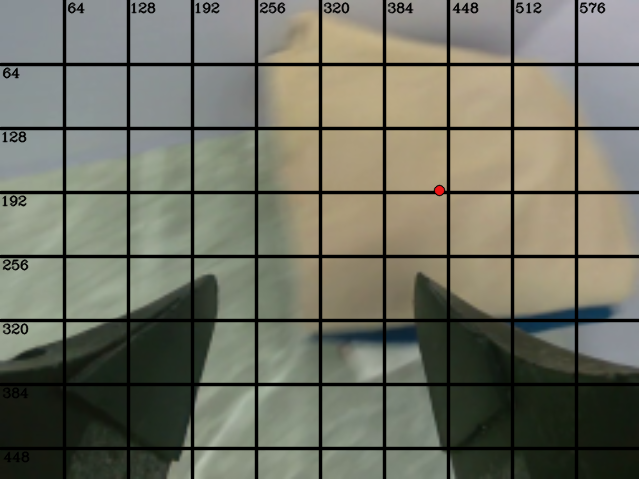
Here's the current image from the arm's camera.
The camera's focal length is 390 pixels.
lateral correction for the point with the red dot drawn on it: Right
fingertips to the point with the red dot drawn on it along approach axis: 12 centimeters
